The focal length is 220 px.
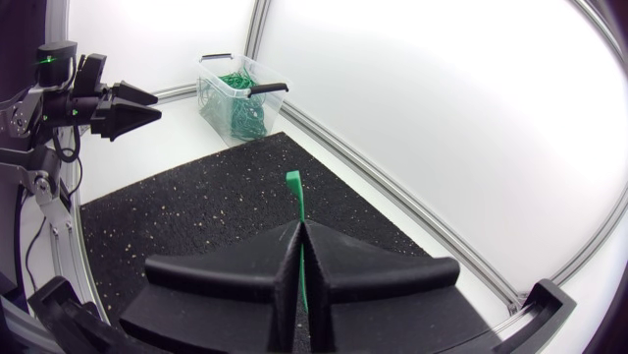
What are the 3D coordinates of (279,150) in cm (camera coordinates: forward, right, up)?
(58.8, -6.8, 4.0)

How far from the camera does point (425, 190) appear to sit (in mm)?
548

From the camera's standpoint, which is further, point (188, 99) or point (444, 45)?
point (188, 99)

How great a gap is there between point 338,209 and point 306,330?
272 mm

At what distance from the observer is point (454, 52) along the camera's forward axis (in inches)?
14.78

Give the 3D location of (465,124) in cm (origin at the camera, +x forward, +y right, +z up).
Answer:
(42.0, 37.8, 9.8)

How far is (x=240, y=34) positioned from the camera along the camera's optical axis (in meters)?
0.731

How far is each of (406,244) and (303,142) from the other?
0.411 m

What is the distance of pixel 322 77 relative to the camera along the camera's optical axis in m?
0.660

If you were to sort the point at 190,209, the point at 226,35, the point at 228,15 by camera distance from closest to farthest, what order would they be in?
the point at 190,209, the point at 228,15, the point at 226,35

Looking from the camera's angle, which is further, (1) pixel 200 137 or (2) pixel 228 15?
(2) pixel 228 15

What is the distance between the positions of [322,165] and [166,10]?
0.692 metres

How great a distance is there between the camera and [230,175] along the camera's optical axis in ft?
1.563

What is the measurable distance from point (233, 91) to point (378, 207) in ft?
1.455

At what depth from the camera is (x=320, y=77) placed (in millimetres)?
664

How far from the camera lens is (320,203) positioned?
19.26 inches

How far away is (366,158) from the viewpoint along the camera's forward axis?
635 millimetres

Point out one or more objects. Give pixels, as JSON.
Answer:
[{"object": "green cable tie", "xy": [294, 181]}]
